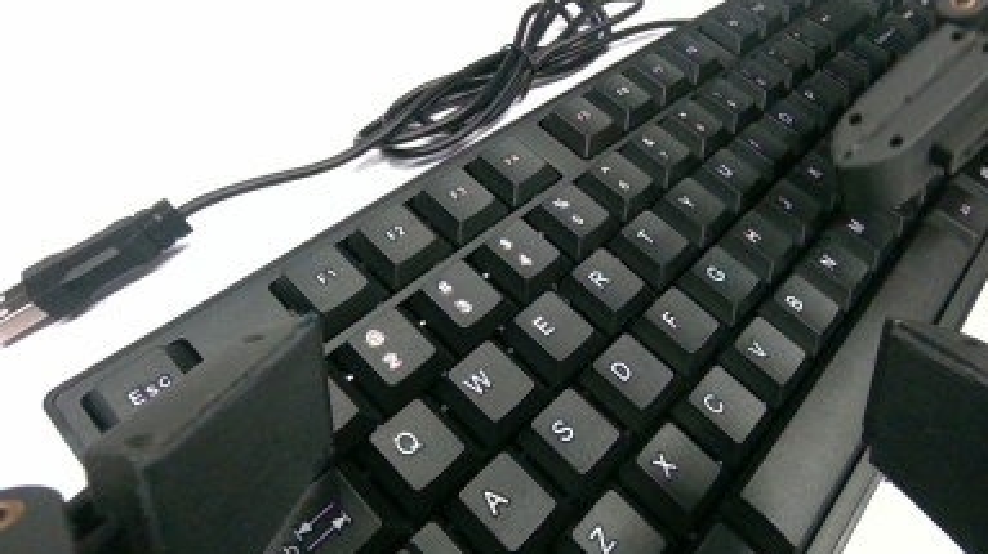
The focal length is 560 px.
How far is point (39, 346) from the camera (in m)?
0.125
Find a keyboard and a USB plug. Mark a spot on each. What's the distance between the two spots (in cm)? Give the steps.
Keyboard: pixel (604, 302), depth ≈ 12.9 cm
USB plug: pixel (78, 277), depth ≈ 12.5 cm
Gap across the image ≈ 11.9 cm
Depth gap = 12.9 - 12.5 = 0.4 cm
Distance = √(gap across the image² + depth gap²) = √(11.9² + 0.4²) = 11.9 cm
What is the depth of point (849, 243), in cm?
15.3
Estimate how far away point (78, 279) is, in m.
0.126
